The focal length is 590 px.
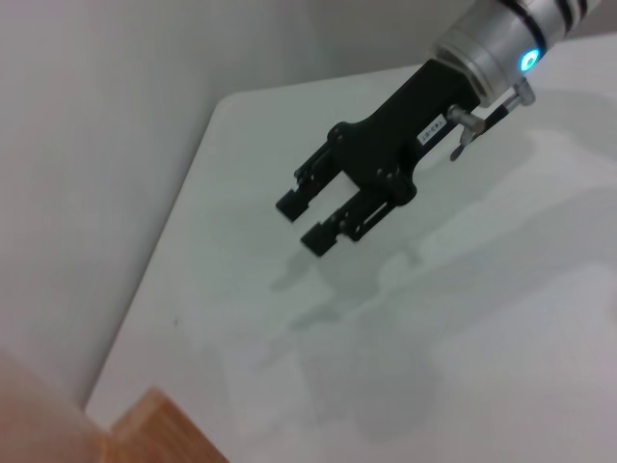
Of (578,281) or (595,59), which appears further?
(595,59)

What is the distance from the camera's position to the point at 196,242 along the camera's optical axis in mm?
588

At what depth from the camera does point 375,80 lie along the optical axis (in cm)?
67.7

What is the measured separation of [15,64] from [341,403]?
14.12 inches

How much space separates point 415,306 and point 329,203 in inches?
5.86

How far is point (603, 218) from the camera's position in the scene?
47.1 centimetres

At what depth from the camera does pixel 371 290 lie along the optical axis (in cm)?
48.9

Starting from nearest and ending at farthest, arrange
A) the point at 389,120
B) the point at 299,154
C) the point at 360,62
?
the point at 389,120 → the point at 299,154 → the point at 360,62

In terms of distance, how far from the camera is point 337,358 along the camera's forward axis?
45.7cm

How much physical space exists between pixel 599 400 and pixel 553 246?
0.424 feet

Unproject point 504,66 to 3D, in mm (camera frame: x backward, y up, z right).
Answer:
(-348, 99, 119)

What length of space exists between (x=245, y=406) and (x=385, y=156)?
0.22m

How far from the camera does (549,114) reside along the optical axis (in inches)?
22.12

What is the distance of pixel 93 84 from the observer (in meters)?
0.54

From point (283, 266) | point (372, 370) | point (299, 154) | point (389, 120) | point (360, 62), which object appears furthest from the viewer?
point (360, 62)

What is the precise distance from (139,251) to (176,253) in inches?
1.49

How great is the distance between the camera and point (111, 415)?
48.2cm

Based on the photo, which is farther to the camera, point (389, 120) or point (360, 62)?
point (360, 62)

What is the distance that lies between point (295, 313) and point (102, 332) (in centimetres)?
18.2

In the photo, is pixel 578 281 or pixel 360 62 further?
pixel 360 62

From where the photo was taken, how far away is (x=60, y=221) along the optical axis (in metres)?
0.50

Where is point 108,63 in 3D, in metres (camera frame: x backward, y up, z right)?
(-0.560, 0.162, -0.183)

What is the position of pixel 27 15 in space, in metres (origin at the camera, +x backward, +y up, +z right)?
(-0.470, 0.173, -0.218)
